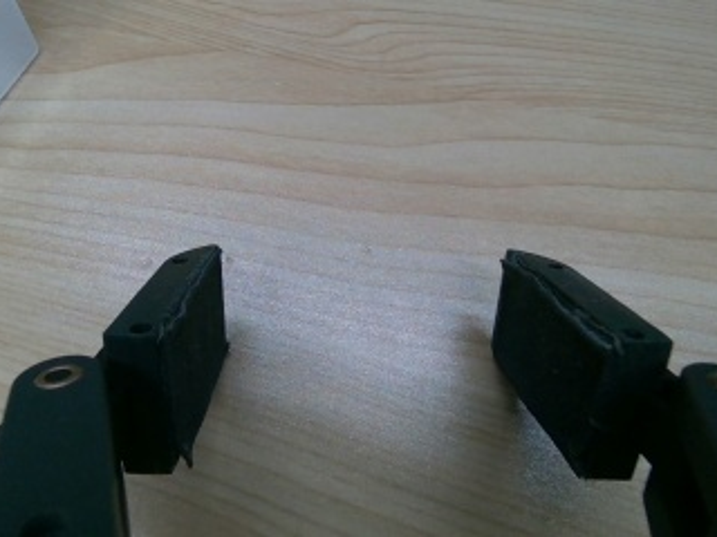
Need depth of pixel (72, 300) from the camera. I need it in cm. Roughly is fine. Roughly 11 cm.
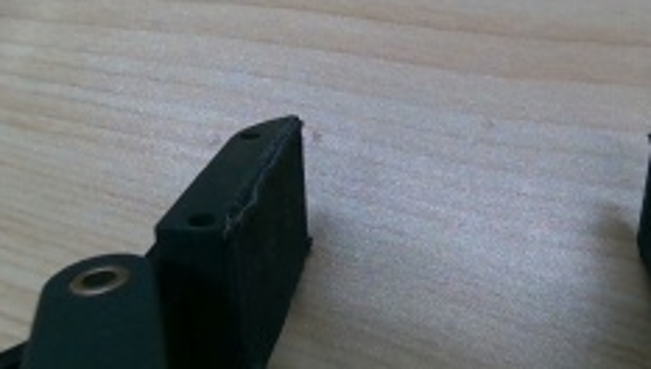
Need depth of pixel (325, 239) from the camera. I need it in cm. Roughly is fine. Roughly 11 cm.
